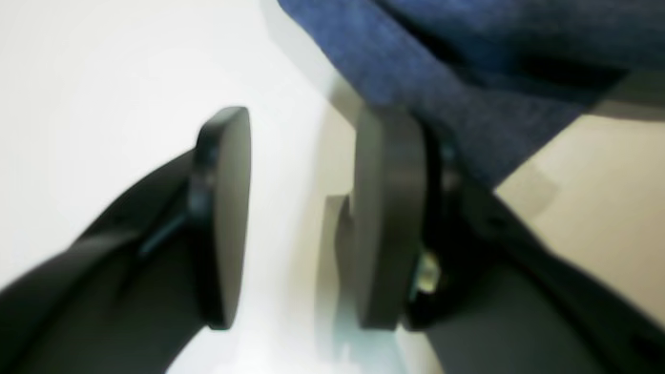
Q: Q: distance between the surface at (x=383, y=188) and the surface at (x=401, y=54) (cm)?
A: Estimated: 6.9cm.
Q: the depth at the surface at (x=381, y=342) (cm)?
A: The depth is 14.9cm.
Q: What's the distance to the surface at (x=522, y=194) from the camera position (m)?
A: Roughly 0.148m from the viewpoint.
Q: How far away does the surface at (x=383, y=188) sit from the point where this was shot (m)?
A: 0.084m or so.
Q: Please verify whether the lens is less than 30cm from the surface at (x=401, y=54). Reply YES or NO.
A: YES.
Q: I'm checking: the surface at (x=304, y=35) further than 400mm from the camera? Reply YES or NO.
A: NO.
